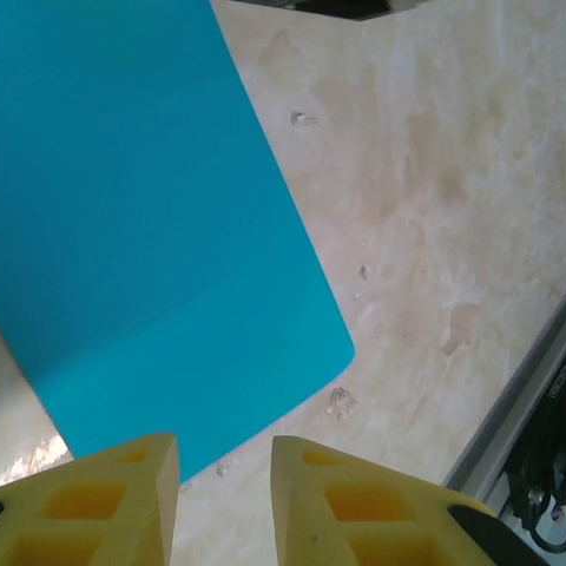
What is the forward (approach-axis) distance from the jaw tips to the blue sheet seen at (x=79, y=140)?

2.1 inches.

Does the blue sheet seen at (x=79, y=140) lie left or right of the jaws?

Left.

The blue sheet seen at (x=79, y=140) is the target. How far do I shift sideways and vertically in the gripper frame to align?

1.5 inches left; 2.1 inches up.

